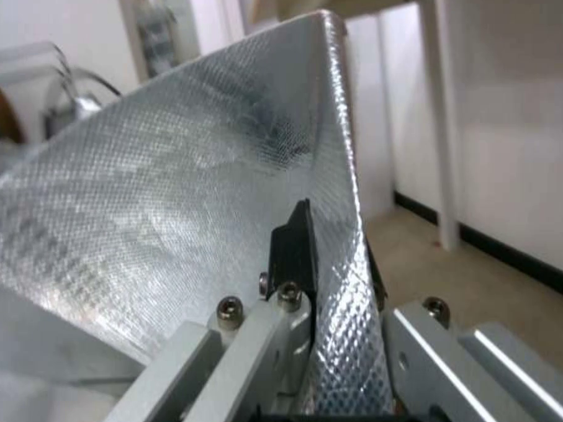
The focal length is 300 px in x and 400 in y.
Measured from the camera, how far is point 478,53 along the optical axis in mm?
864

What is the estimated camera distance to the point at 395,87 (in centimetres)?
132.4

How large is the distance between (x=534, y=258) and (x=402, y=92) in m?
0.688

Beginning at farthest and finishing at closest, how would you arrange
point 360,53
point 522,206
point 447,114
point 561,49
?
1. point 360,53
2. point 447,114
3. point 522,206
4. point 561,49

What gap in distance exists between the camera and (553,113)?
0.700m

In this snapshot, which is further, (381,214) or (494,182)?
(381,214)

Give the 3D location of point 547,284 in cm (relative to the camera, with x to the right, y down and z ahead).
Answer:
(72.7, 15.1, 79.9)

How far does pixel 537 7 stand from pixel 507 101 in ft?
0.595

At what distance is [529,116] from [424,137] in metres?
0.444

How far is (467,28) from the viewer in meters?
0.884

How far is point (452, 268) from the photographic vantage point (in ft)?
3.224

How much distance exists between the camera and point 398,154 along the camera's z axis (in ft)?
4.610

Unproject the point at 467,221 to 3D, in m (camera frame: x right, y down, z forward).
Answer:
(0.667, 0.028, 1.058)

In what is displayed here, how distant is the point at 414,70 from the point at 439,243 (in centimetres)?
51.7

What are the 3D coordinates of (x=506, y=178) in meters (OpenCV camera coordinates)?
(0.663, -0.072, 0.861)

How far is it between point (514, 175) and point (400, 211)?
61.3 cm

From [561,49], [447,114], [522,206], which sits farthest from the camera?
[447,114]

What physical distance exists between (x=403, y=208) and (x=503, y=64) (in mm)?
717

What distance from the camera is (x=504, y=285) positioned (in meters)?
0.847

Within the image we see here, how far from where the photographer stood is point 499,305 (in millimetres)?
795

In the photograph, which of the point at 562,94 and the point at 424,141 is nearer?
the point at 562,94

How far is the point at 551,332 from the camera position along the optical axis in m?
0.690

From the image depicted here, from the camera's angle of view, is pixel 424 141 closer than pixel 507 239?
No
